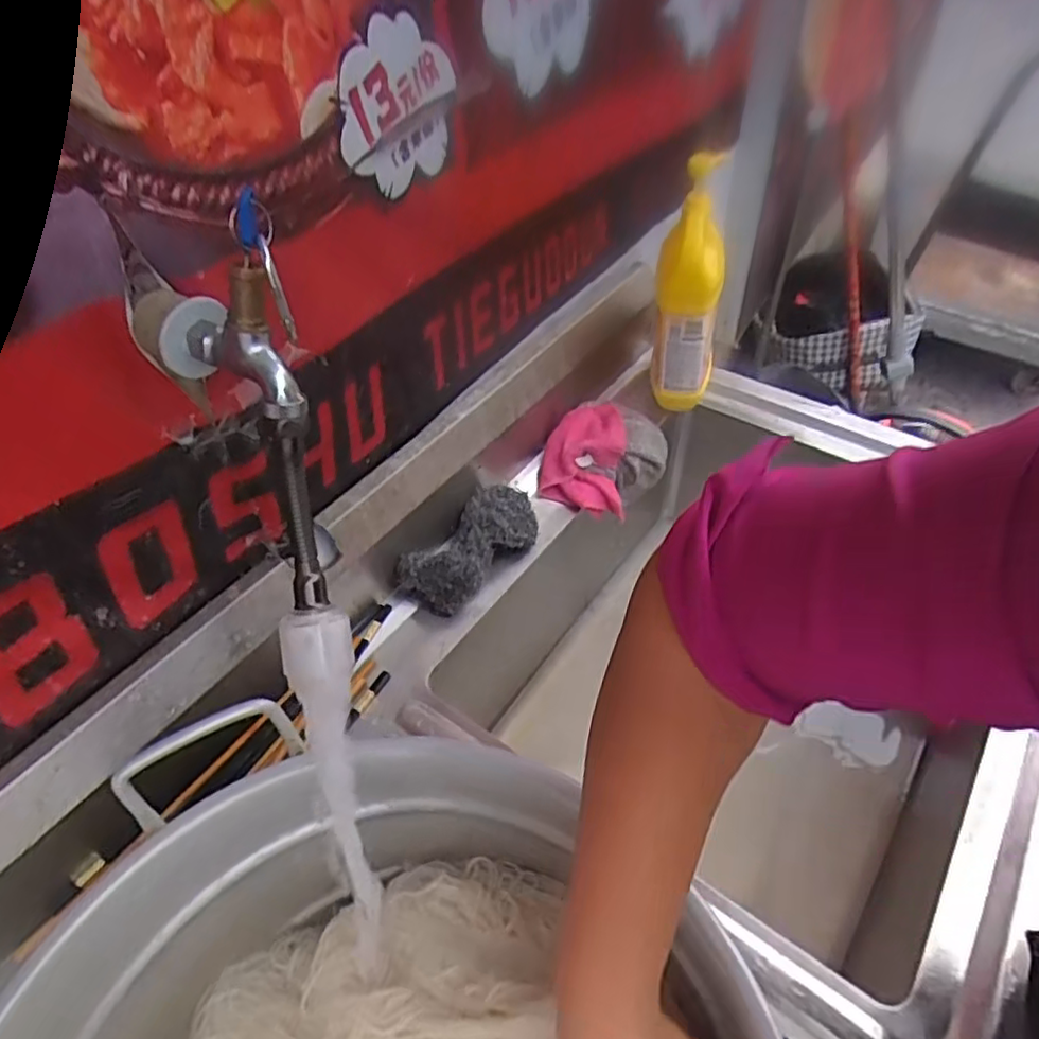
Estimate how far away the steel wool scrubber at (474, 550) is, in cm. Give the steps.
Opposite edges: (408, 599), (527, 494)
True size ≈ 15.6 cm
Size in the image = sqrt((527 - 408)^2 + (599 - 494)^2) = 159 px
Focal length ≈ 700 px
Distance from the camera = focal length * true size / size in the image = 700 * 15.6 / 159 = 68.7 cm
